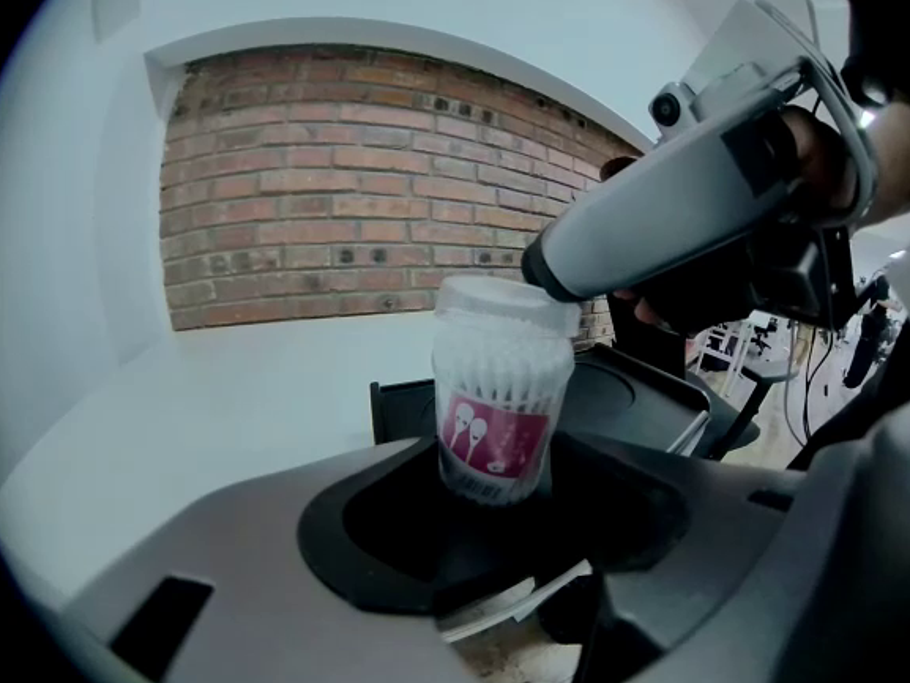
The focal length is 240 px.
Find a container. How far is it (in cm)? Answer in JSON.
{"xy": [503, 360], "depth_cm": 6.8}
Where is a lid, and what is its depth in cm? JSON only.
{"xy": [516, 297], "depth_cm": 7.1}
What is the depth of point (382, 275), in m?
0.557
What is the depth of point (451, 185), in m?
0.568
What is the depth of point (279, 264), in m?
0.434
